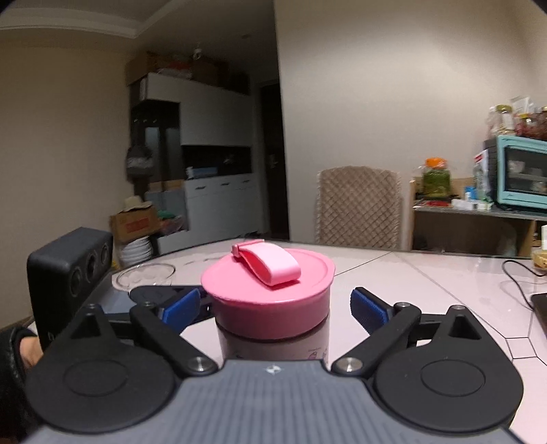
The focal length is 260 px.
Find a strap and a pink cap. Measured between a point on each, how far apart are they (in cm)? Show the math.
Strap: at (272, 264), depth: about 14.8 cm
Pink cap: at (268, 292), depth: about 13.9 cm
Difference in the image plane: about 1.4 cm
Depth difference = 14.8 - 13.9 = 0.9 cm
Distance = sqrt(difference in the image plane^2 + depth difference^2) = sqrt(1.4^2 + 0.9^2) = 1.7 cm
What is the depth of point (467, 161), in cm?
96.3
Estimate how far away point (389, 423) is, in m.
0.031
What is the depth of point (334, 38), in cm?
113.7
